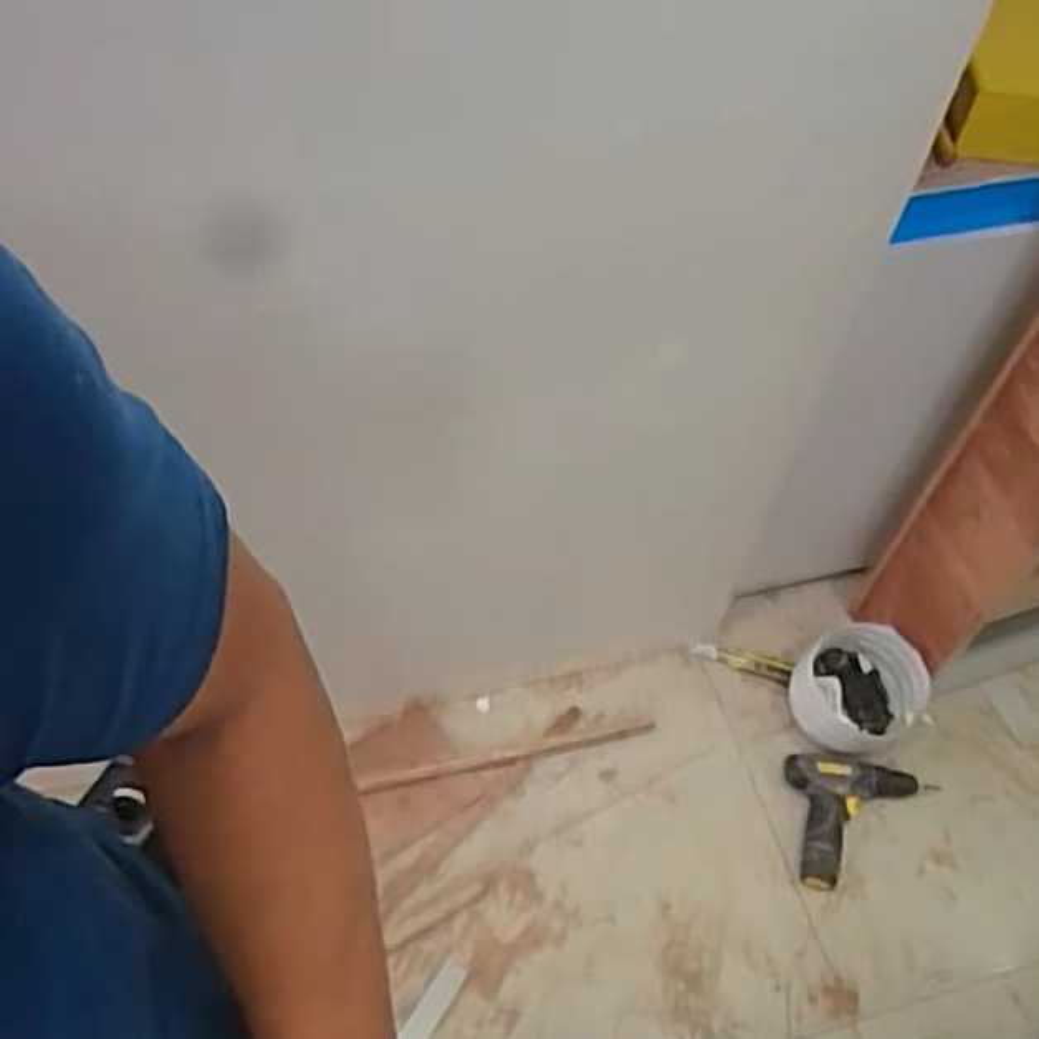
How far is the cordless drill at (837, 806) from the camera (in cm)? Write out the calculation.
Endpoints: (790, 786), (939, 787)
Real span: about 21.5 cm
Span in the image = sqrt((939 - 790)^2 + (787 - 786)^2) = 149 px
Focal length: about 1040 px
Depth = focal length * real span / span in the image = 1040 * 21.5 / 149 = 150.1 cm
